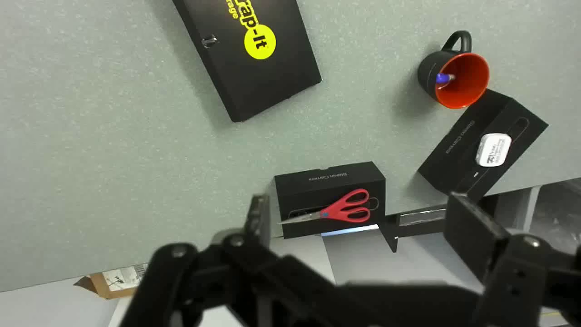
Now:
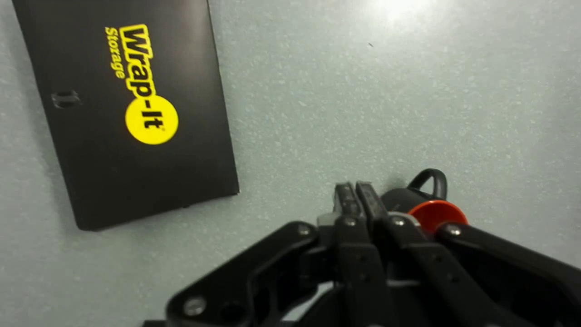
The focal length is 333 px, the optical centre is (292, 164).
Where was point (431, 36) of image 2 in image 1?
out of view
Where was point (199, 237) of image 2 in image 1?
[299, 117]
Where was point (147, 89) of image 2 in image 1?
[252, 21]
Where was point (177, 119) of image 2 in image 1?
[275, 37]
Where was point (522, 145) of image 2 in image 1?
out of view
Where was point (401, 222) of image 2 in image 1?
on the gripper
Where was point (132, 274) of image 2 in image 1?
[261, 149]
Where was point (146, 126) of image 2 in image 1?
[257, 47]
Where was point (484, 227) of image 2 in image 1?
[508, 69]
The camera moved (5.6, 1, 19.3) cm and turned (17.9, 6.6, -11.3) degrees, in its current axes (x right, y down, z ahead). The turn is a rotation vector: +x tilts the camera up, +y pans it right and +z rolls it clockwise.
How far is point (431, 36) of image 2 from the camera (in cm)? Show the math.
In image 1: out of view, so can't triangulate
Depth: about 41.5 cm
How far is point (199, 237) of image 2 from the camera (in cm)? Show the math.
In image 1: (299, 117)
Lens distortion: small
With the camera's turn undone = (299, 117) rotated by (-17.9, -6.6, 11.3) degrees = (259, 220)
Parallax in x = 259 - 199 = 60 px
Pixels from centre = 259 - 292 = -33 px
Depth = (focal length * move right - pixels from centre * move ahead) / parallax = (333 * 5.6 - (-33) * 19.3) / 60 = (1864.8 - (-636.9)) / 60 = 2501.7 / 60 = 41.7 cm
